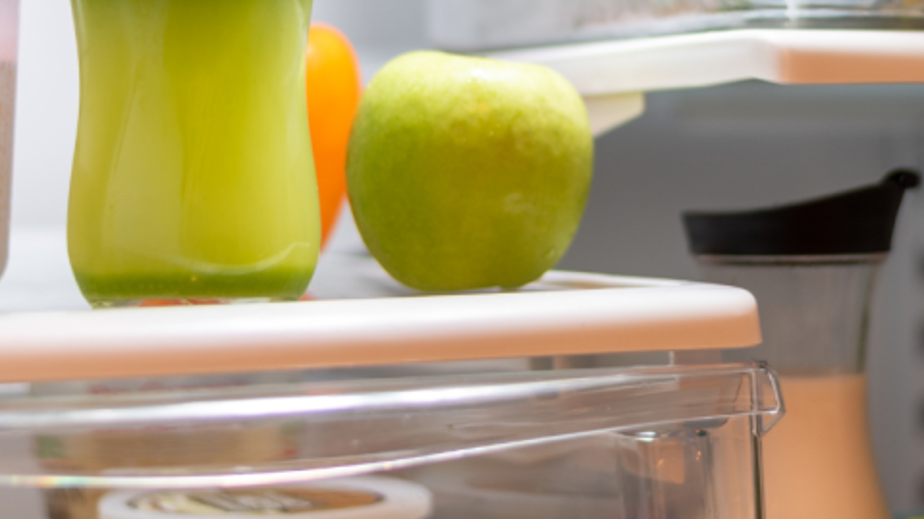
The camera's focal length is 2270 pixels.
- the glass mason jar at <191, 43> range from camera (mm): 693
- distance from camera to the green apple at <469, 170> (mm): 726
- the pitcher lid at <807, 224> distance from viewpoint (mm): 847
